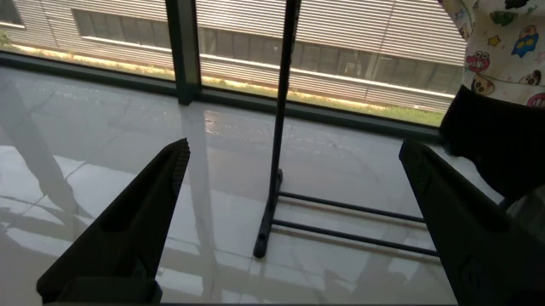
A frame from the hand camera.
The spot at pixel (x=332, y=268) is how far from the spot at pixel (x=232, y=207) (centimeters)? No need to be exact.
38 centimeters.
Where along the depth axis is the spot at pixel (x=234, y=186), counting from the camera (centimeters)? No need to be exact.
107 centimeters.
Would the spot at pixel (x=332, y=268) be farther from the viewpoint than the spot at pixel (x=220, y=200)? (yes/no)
No.
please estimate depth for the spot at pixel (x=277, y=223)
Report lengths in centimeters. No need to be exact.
91 centimeters.
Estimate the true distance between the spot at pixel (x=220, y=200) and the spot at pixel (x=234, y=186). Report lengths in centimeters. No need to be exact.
9 centimeters.
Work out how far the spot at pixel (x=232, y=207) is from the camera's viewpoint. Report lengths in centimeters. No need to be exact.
98 centimeters.
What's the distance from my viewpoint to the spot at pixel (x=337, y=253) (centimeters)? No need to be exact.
86 centimeters.
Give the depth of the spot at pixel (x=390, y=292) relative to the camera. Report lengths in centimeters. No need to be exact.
77 centimeters.
